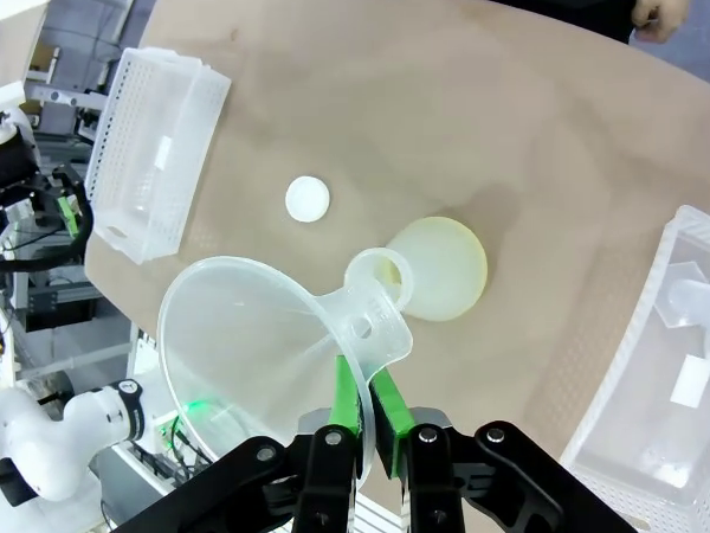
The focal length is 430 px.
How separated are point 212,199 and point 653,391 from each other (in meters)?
0.585

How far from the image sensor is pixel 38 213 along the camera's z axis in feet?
1.177

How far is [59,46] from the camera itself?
92.00 inches

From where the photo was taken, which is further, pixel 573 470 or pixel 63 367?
pixel 63 367

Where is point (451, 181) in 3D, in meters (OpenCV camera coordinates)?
(0.098, -0.086, 0.424)

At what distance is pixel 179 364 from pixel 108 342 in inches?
96.03

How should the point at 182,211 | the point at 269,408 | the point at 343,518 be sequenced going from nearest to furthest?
the point at 343,518 < the point at 269,408 < the point at 182,211

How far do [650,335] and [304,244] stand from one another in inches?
15.44

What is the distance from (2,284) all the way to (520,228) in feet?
6.259

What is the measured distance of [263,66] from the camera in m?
0.518

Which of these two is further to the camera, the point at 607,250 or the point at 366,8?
the point at 366,8

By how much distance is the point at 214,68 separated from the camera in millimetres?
556

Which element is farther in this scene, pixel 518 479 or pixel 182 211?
pixel 182 211

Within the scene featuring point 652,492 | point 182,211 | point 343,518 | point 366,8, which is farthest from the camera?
point 182,211

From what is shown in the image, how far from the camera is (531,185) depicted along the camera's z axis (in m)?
0.389

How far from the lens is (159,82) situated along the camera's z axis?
605 millimetres

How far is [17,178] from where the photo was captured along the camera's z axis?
0.349m

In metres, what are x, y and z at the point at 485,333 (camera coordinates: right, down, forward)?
(0.133, 0.067, 0.418)

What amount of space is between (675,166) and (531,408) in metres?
0.283

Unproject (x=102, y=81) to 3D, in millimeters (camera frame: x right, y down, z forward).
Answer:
(-1483, -1100, 2057)

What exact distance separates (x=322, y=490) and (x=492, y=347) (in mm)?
364

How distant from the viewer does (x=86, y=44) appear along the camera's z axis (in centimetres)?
215.1

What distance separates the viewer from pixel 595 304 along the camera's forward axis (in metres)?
0.368
